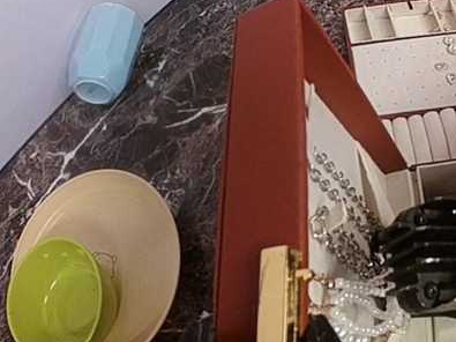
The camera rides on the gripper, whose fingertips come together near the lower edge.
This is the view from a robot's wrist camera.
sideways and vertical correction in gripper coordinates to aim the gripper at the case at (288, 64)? 1.0 cm to the right; 5.3 cm up
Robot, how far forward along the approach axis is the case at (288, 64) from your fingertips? ~6.1 cm
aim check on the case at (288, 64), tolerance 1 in No
